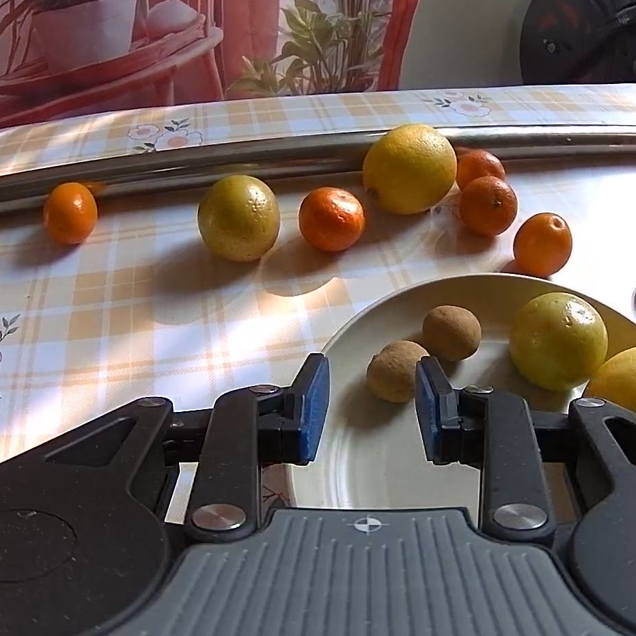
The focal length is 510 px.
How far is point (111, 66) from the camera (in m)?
0.564
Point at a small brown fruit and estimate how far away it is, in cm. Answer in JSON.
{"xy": [452, 330], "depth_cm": 23.3}
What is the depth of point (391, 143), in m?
0.307
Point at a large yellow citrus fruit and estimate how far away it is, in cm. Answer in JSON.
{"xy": [410, 167], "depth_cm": 30.5}
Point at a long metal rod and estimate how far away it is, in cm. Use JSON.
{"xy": [296, 154], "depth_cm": 33.6}
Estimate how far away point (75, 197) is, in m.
0.272
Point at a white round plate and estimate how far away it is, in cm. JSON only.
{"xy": [369, 463], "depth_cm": 20.0}
